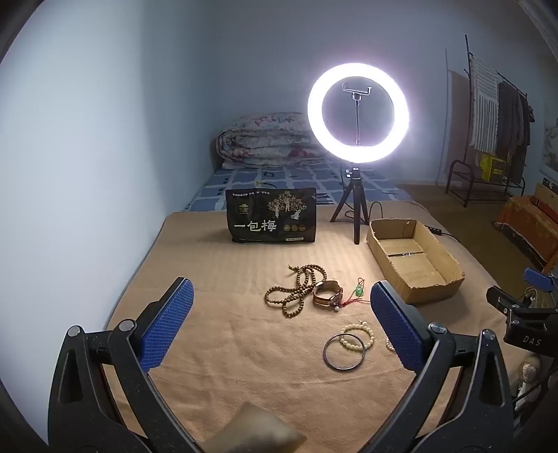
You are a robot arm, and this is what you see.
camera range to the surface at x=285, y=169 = 1.216 m
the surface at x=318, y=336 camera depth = 0.327 m
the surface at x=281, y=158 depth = 1.276 m
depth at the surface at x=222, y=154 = 1.208 m
